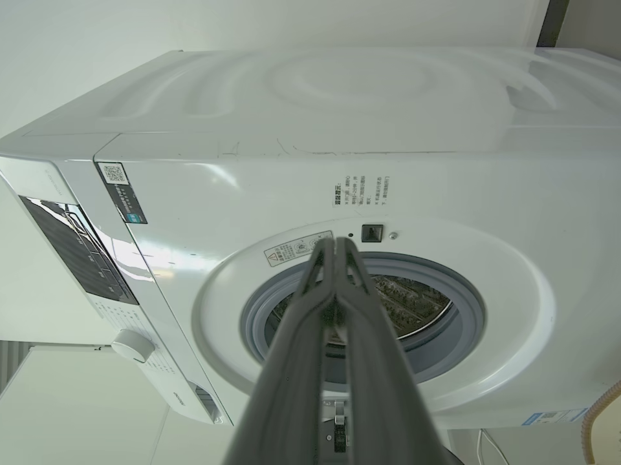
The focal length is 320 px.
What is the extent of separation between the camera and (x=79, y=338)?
1393 mm

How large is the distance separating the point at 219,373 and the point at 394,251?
13.94 inches

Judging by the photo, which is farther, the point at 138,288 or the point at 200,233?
the point at 138,288

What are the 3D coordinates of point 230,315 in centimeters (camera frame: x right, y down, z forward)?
(-10.6, 11.1, 43.4)

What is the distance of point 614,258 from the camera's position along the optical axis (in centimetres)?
31.4

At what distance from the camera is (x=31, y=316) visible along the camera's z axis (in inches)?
53.17

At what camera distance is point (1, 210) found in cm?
104.9

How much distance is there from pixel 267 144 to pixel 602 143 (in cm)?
29.1

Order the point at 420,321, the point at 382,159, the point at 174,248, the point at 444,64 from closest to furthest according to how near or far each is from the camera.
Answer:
the point at 382,159
the point at 174,248
the point at 444,64
the point at 420,321

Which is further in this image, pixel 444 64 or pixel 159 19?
pixel 159 19

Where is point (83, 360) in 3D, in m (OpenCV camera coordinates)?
(-0.935, 0.529, 1.350)

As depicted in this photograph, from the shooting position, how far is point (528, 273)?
0.36 meters

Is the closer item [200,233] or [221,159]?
[221,159]

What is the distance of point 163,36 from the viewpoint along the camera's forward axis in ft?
2.42

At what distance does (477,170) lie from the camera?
0.849ft

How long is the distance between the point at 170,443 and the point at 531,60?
4.680ft

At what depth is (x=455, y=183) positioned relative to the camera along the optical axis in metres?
0.27

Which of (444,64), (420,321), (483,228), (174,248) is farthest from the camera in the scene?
(420,321)

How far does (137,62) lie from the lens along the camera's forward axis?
769 mm

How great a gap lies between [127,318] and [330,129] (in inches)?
14.44

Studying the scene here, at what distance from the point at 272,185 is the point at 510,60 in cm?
53.4

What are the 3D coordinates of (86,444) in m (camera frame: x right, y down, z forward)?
(-0.761, 0.720, 1.099)

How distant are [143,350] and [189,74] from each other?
0.41 metres
